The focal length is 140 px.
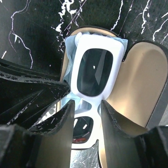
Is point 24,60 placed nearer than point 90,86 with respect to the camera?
No

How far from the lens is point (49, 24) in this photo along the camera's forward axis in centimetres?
15.1

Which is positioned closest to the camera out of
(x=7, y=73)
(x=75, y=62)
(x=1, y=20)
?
(x=7, y=73)

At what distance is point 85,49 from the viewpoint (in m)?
0.124

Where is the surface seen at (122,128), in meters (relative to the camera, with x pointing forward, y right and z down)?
(0.075, 0.021, 0.025)

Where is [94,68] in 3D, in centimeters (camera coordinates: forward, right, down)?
(14.0, 1.1, -1.6)

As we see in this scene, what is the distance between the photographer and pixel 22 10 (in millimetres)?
149

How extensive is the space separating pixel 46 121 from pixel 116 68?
3.22 inches

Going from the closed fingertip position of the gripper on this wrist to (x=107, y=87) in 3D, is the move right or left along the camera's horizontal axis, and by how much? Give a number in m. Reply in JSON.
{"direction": "right", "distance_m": 0.020}

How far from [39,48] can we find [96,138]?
12.8cm

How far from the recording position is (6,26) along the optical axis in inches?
6.19

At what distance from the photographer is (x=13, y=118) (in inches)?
4.28

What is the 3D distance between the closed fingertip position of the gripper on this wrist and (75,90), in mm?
23

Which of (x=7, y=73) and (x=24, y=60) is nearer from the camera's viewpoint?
(x=7, y=73)

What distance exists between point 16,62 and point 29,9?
6.3 centimetres

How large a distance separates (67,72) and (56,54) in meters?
0.036

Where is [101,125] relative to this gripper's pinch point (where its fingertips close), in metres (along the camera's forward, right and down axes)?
(0.015, 0.017, 0.029)

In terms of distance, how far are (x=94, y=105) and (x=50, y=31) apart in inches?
3.72

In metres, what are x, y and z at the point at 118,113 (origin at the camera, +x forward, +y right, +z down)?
(0.103, 0.026, 0.022)

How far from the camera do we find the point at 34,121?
128 mm

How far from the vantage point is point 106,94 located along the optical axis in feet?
0.476

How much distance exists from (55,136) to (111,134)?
0.040m

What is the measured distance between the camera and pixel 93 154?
0.216m

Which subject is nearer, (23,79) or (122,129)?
(122,129)

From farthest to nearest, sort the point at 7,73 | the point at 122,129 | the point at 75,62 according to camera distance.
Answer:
the point at 75,62 > the point at 7,73 > the point at 122,129

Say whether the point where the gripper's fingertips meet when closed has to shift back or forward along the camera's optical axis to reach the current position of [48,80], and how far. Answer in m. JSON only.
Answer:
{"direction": "back", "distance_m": 0.020}

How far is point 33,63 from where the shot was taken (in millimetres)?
170
